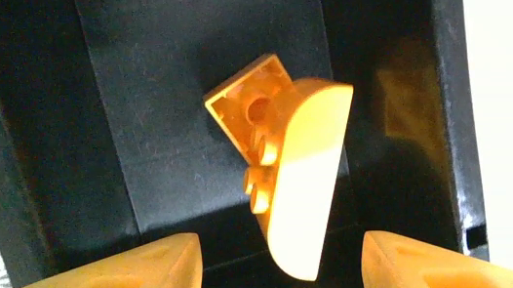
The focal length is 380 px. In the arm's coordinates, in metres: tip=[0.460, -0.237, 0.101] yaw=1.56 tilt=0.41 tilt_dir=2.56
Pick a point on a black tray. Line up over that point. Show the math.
Black tray: at (19, 168)
Spot straight below the gripper: (269, 223)
Gap right in the picture ≈ -0.057 m
Gap up in the picture ≈ 0.023 m
Picture right, in the arm's axes = (cos(yaw), sin(yaw)) = (cos(1.56), sin(1.56)) = (0.011, 1.000)
Picture up, in the arm's axes = (-sin(yaw), cos(yaw)) = (-1.000, 0.011)
Move = gap right × picture right + gap up × picture up = -0.057 × (0.011, 1.000) + 0.023 × (-1.000, 0.011) = (-0.024, -0.057) m
New position = tip + move = (0.460, -0.237) + (-0.024, -0.057) = (0.436, -0.294) m
Distance to move = √((-0.024)² + (-0.057)²) = 0.062 m
Lined up already (within 0.02 m)? 0.062 ≥ 0.02, so no
